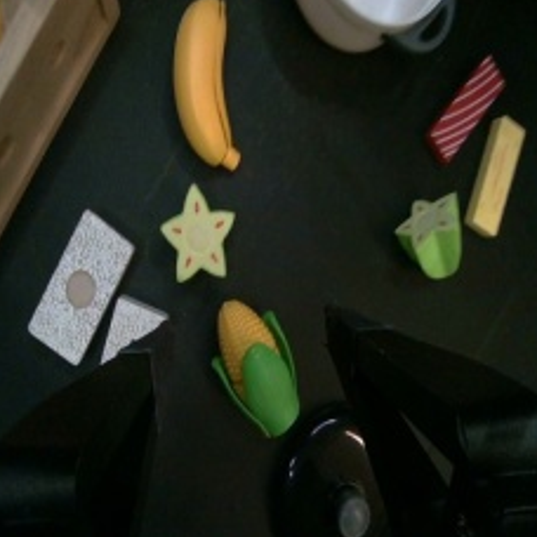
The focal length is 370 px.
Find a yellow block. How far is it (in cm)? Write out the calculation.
Pixel: (495, 175)
Opposite edges: (480, 172), (512, 181)
Apparent size = √((512 − 480)² + (181 − 172)²) = 33 px
Physical size ≈ 3.0 cm
Distance from the camera = focal length × physical size ÷ apparent size = 370 × 3.0 ÷ 33 = 33.6 cm
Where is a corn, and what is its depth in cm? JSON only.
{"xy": [255, 368], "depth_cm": 24.4}
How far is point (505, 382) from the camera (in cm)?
8.0
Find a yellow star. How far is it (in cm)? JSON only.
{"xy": [194, 231], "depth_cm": 24.3}
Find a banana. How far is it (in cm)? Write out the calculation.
Pixel: (206, 78)
Opposite edges: (175, 86), (222, 82)
Apparent size = √((222 − 175)² + (86 − 82)²) = 47 px
Physical size ≈ 3.1 cm
Distance from the camera = focal length × physical size ÷ apparent size = 370 × 3.1 ÷ 47 = 24.4 cm
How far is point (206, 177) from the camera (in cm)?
27.2
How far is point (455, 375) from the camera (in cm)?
8.5
